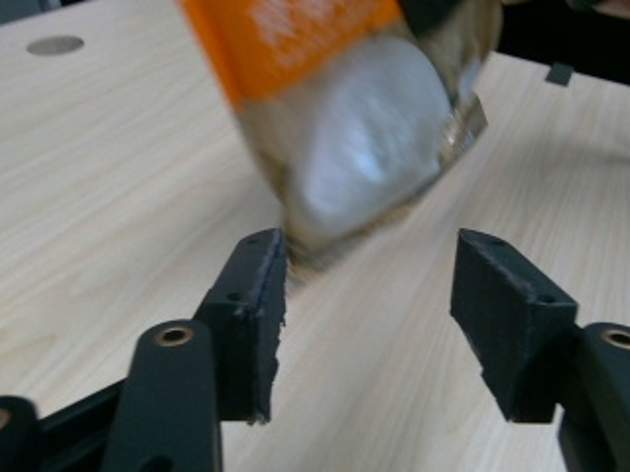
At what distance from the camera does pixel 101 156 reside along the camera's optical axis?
0.957ft

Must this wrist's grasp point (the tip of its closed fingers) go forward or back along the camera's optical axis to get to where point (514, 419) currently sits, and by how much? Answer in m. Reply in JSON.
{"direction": "back", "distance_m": 0.036}

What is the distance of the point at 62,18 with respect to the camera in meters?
0.452

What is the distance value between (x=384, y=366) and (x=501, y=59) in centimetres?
37.0

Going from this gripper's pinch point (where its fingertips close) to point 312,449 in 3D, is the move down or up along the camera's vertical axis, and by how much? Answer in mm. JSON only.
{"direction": "down", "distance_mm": 75}

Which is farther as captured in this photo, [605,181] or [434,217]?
[605,181]

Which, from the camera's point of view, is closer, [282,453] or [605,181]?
[282,453]

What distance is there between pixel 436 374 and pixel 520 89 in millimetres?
306

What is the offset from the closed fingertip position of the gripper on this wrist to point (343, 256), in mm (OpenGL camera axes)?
(1, -4, -121)

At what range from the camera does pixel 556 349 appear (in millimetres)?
71

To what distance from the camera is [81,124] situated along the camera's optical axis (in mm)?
318

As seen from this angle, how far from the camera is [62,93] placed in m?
0.348

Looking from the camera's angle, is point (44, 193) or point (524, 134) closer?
point (44, 193)

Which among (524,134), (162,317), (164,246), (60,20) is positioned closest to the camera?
(162,317)

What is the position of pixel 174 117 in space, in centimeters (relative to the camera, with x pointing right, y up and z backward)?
(-10.7, 9.1, -32.9)

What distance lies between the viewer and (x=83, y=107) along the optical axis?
0.335 m

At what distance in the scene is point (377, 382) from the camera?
7.25 inches

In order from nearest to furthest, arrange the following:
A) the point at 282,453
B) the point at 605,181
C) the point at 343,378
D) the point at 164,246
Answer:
the point at 282,453 → the point at 343,378 → the point at 164,246 → the point at 605,181

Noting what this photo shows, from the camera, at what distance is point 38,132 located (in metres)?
0.309

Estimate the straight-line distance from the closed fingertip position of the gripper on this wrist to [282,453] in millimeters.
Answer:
95

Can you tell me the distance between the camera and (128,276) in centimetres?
22.2

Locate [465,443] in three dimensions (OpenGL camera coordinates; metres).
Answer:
(0.060, -0.082, -0.166)

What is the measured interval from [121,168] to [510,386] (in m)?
0.273

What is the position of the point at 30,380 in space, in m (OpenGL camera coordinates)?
(-0.118, -0.060, -0.182)

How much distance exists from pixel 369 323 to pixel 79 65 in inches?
13.72

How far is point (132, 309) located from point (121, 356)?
2.5cm

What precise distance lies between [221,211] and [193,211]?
1.6 centimetres
